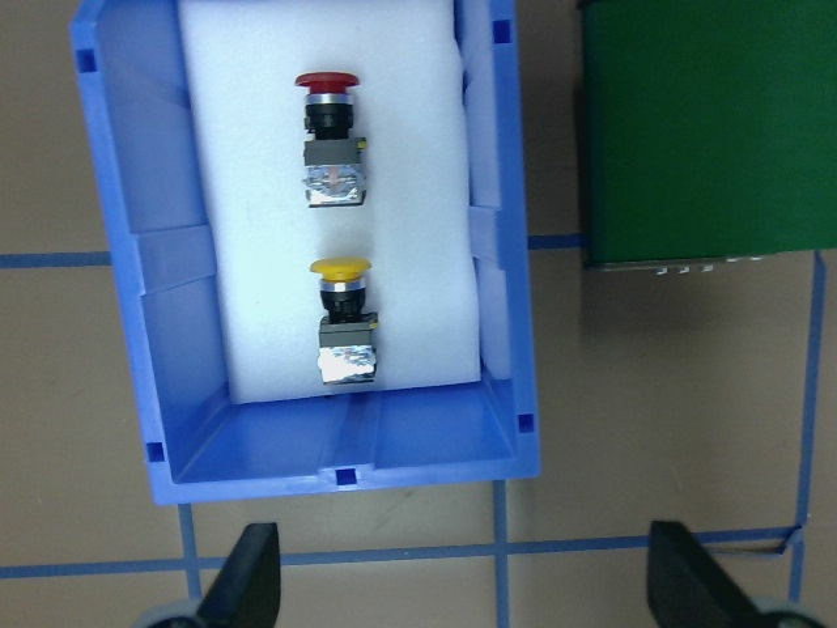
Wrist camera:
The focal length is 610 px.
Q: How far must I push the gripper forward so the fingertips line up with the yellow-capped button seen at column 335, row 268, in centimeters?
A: ~22.0 centimeters.
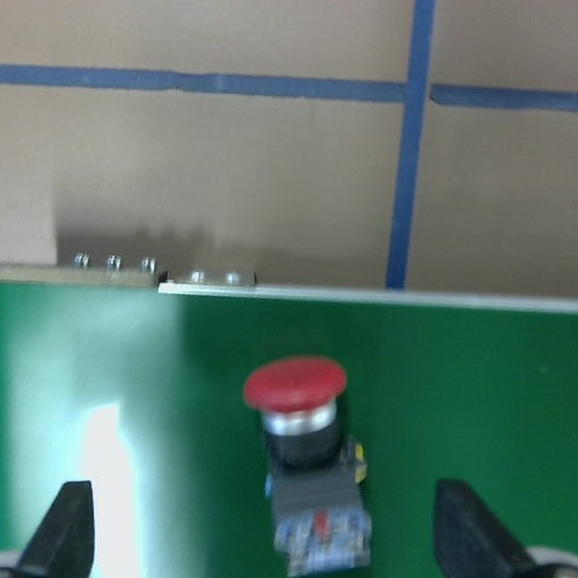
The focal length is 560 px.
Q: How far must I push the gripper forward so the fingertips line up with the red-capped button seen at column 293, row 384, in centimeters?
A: ~7.2 centimeters.
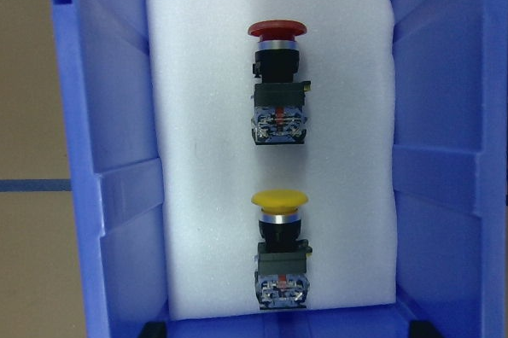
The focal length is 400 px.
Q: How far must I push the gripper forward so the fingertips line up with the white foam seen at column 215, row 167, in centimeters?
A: ~13.4 centimeters.
